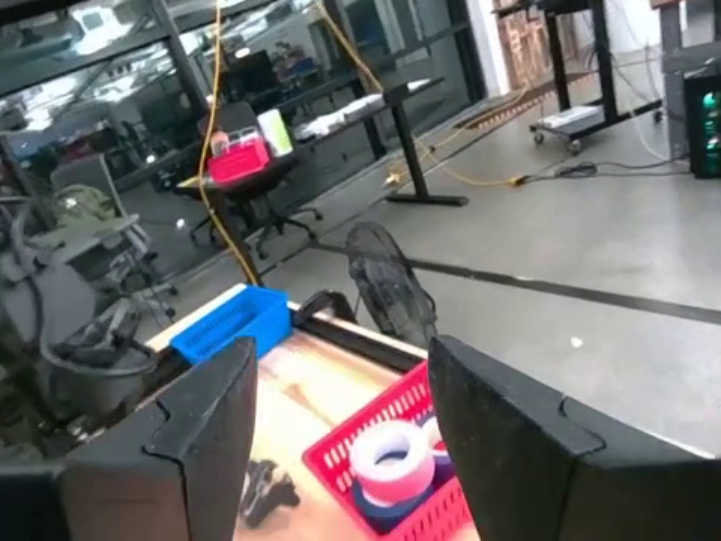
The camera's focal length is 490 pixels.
> How wide does the pink tape roll at pixel [395, 480] measure? Reply in plain English.
Around 5.7 centimetres, I'd say.
> Please report the distance between the lens and the pink tape roll at pixel [395, 480]. Reply in plain English.
Maybe 34.0 centimetres.
